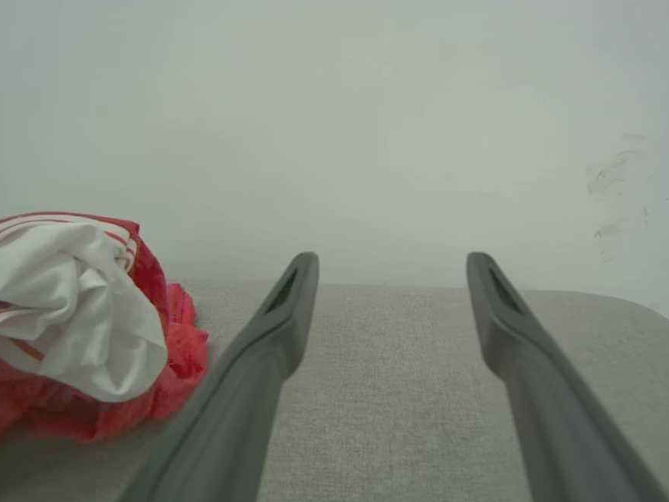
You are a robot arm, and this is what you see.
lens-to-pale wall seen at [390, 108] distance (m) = 0.525
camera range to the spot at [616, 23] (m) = 0.435
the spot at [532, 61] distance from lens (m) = 0.471
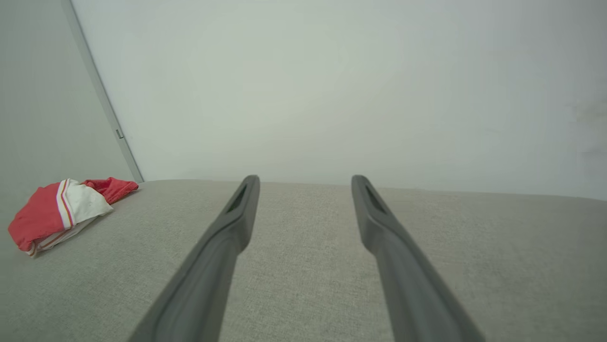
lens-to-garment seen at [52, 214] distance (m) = 0.403
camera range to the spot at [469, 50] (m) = 0.470
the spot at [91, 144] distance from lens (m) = 0.814
